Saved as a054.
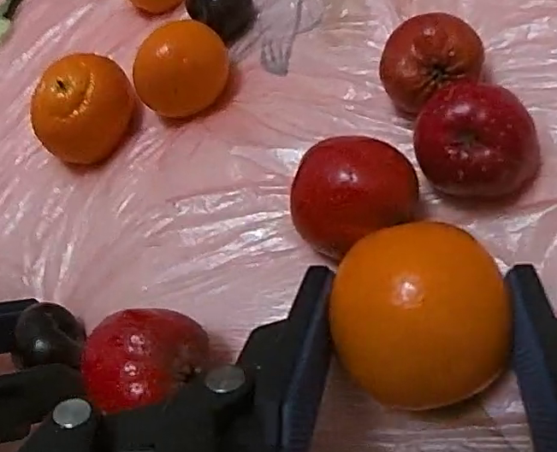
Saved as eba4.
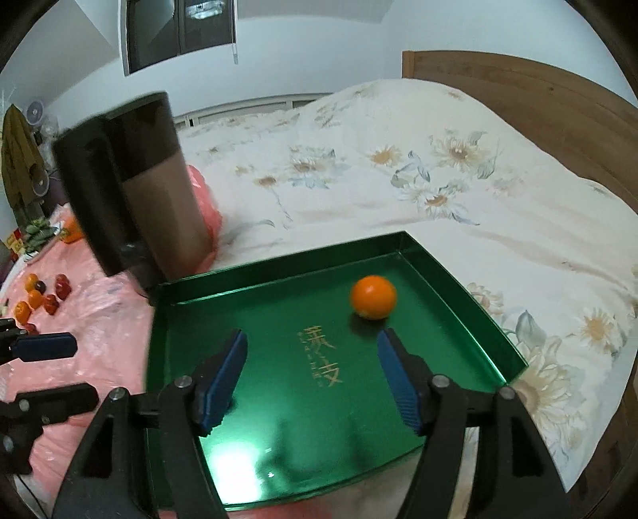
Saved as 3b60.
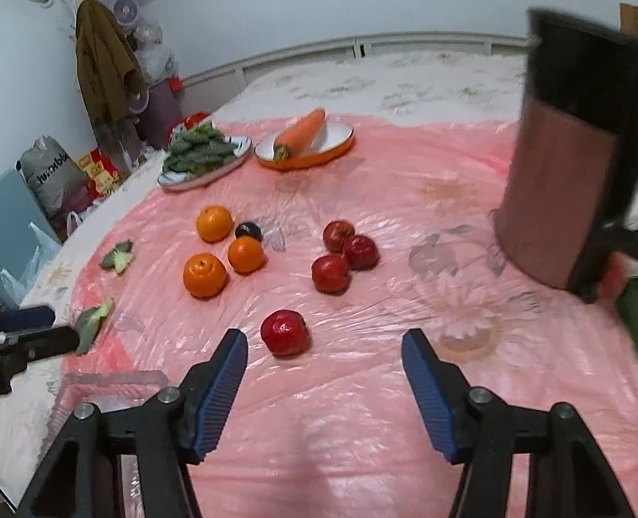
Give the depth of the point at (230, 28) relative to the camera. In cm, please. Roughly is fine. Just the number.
155

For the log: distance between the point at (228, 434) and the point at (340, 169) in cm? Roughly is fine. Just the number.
36

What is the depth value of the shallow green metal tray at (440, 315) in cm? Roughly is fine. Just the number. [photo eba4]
23

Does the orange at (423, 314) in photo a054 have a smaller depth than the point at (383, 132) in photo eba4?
Yes.

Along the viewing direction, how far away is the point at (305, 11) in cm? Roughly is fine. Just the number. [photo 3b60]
143

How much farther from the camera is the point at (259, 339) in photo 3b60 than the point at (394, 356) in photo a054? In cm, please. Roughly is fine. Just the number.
14

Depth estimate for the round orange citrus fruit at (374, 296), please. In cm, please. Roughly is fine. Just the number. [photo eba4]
21

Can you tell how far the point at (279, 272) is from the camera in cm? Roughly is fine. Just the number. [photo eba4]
27

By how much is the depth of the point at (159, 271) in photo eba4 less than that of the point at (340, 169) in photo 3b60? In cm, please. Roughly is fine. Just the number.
17

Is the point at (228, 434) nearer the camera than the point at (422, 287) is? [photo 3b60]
Yes.

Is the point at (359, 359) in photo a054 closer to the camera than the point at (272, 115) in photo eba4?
Yes.

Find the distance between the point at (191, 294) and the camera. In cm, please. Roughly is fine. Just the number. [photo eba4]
25

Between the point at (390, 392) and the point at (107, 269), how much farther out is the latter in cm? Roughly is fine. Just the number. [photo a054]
7

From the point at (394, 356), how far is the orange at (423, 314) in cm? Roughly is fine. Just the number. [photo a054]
1

